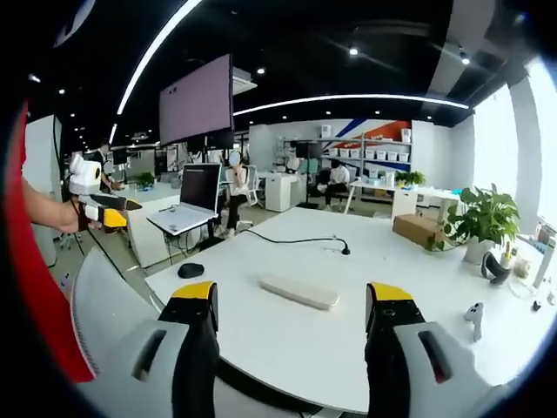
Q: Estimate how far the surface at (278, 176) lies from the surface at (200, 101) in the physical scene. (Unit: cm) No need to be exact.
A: 328
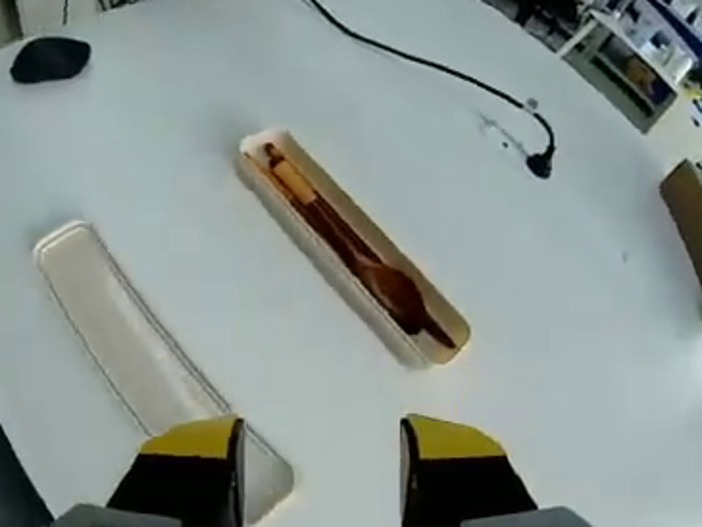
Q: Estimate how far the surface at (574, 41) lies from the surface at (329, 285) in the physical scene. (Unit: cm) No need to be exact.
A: 321
